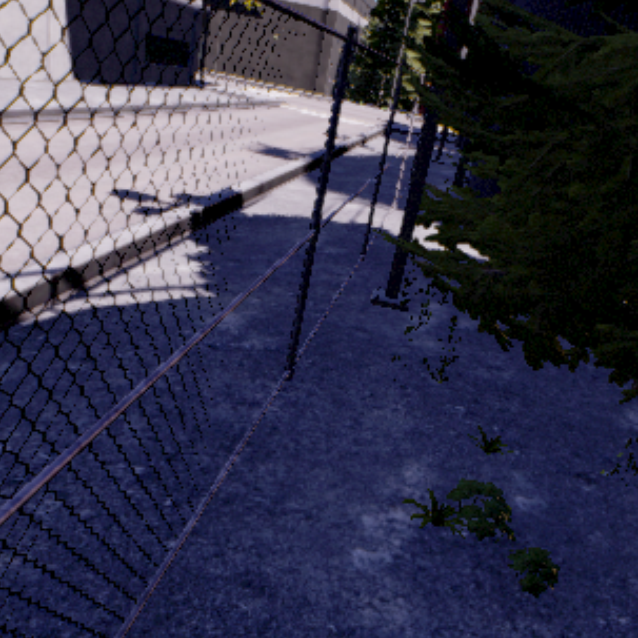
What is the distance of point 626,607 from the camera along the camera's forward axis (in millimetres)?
4267

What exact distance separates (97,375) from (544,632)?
4.20 meters

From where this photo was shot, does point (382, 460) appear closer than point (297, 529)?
No

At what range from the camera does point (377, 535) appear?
4540mm

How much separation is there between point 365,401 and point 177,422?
1867mm

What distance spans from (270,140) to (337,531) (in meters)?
23.4

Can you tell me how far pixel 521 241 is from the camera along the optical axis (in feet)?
23.5

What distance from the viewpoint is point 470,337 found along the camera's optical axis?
8.75 metres

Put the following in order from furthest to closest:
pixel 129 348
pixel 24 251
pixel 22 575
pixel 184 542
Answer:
1. pixel 24 251
2. pixel 129 348
3. pixel 184 542
4. pixel 22 575

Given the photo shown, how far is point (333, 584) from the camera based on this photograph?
13.2 ft

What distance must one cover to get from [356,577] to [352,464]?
131 cm

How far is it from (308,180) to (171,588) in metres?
17.5

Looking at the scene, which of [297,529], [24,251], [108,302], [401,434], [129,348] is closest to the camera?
[297,529]

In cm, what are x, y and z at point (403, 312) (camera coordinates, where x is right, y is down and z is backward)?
(117, -5, -921)

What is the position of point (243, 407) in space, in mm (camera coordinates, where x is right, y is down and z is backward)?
(-655, 799, -5916)

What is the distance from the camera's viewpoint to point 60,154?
51.5 ft

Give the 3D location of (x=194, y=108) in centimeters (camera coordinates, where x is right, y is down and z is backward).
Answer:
(-556, -942, -3149)

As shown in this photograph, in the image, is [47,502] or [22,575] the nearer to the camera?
[22,575]

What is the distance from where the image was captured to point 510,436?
20.6 feet

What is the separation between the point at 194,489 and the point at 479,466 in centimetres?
245

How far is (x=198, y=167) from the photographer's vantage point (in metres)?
17.6

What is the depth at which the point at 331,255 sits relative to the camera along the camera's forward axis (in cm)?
1137

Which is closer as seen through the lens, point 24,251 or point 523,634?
point 523,634
